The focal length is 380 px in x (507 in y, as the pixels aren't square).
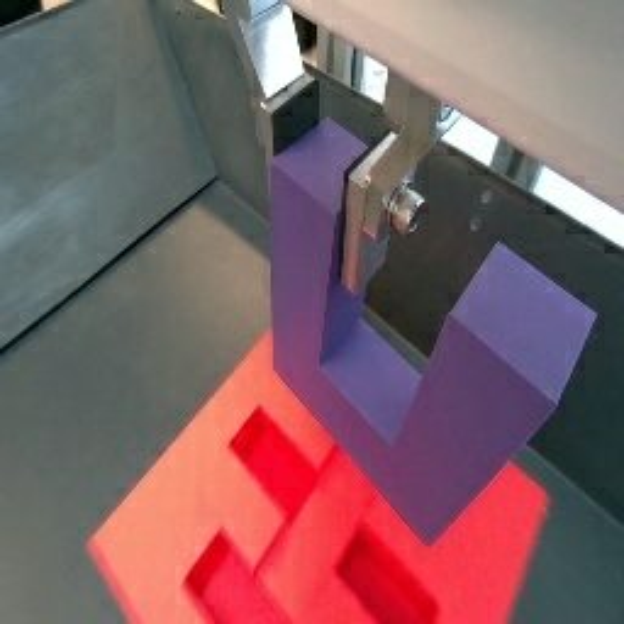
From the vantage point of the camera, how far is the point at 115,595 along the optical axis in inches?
11.33

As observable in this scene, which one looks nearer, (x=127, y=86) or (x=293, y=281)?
(x=293, y=281)

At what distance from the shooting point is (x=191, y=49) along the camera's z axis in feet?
1.55

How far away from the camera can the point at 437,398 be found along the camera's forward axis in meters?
0.12

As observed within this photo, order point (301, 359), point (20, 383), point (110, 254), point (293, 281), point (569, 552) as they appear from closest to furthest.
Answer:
1. point (293, 281)
2. point (301, 359)
3. point (569, 552)
4. point (20, 383)
5. point (110, 254)

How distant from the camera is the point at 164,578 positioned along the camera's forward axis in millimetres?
246

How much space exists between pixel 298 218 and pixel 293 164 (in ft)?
0.05

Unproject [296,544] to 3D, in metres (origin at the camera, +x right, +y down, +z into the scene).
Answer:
(-0.006, 0.122, 0.265)

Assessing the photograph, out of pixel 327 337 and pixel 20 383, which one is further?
pixel 20 383

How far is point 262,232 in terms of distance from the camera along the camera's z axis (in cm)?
47.1

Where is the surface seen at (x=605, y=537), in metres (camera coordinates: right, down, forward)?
(0.246, 0.139, 0.309)

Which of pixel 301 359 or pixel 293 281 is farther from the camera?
pixel 301 359

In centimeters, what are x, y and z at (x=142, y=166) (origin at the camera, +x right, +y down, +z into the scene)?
(-20.0, -13.4, 46.6)

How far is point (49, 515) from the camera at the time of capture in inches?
12.37

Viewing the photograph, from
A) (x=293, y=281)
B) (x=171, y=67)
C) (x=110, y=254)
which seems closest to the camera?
(x=293, y=281)

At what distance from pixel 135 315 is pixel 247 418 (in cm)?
18.8

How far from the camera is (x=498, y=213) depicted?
30.2cm

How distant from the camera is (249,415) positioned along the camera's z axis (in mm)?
300

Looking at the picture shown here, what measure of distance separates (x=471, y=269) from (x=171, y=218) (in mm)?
355

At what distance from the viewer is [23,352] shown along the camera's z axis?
1.273 feet

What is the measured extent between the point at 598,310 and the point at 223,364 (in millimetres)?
320

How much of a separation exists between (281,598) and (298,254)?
0.627ft

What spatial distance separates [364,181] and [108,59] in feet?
1.53
